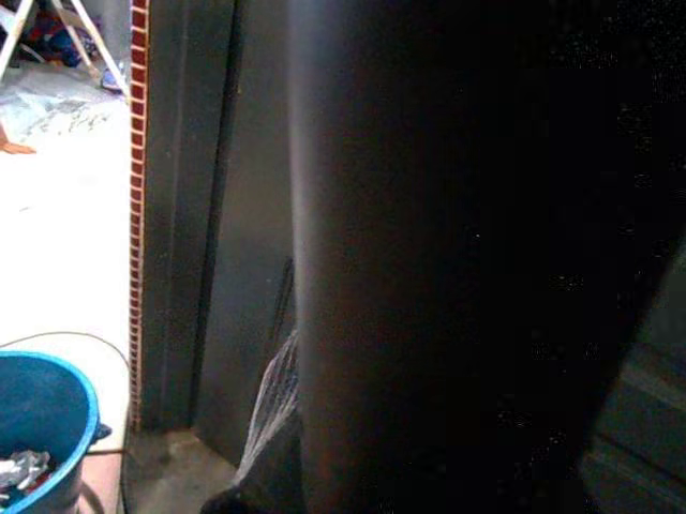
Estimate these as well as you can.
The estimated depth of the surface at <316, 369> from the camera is 7 cm.
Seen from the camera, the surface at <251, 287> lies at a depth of 55 cm.
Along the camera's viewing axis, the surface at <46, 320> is 94 cm out.
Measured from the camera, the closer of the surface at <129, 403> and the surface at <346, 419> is the surface at <346, 419>.
